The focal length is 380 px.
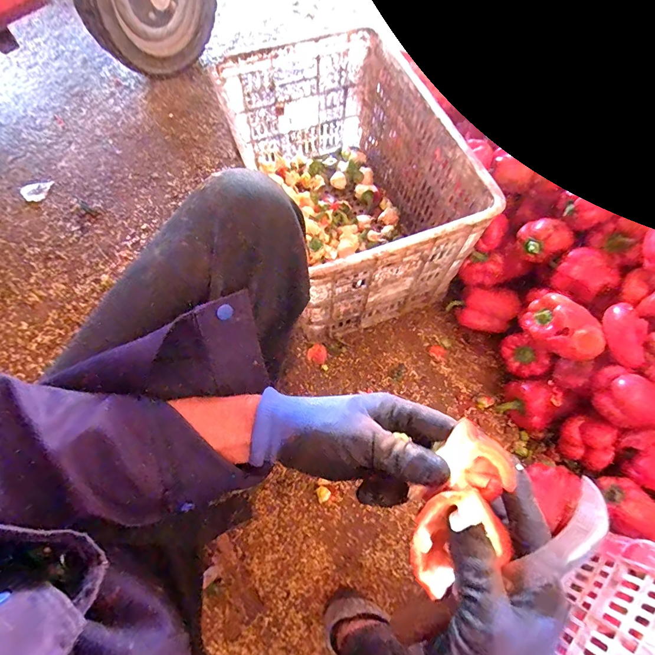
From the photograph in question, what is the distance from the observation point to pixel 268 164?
3.091ft

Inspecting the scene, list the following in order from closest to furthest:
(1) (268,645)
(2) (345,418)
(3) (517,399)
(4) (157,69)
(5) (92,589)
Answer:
(5) (92,589)
(2) (345,418)
(1) (268,645)
(3) (517,399)
(4) (157,69)

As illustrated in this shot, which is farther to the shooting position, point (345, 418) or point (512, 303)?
point (512, 303)

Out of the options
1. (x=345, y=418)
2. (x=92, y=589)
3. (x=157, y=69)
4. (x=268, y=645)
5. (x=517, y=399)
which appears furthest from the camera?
(x=157, y=69)

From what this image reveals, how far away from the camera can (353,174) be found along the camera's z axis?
0.928m

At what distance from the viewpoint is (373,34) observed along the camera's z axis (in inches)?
29.71

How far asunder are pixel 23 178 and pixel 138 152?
0.977 ft

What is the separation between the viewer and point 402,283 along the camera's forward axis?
68.6 cm

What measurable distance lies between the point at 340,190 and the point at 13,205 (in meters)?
0.815

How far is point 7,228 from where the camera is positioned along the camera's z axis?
0.891m

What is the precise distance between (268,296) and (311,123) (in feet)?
2.354

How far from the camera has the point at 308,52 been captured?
2.471 ft

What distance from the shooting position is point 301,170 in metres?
0.947

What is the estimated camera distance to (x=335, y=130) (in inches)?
37.13

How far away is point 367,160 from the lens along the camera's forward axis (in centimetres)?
96.8

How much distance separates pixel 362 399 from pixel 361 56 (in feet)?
2.642

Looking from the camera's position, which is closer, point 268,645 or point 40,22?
point 268,645

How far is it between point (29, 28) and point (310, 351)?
1.314 meters

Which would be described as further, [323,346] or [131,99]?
[131,99]

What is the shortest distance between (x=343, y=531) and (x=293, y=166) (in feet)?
2.712

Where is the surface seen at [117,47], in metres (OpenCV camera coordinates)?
(-0.557, -0.743, 0.996)

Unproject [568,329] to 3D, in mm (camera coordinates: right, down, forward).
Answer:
(388, 3, 604)

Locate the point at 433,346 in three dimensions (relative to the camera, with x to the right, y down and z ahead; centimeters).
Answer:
(22.4, 3.9, 79.4)
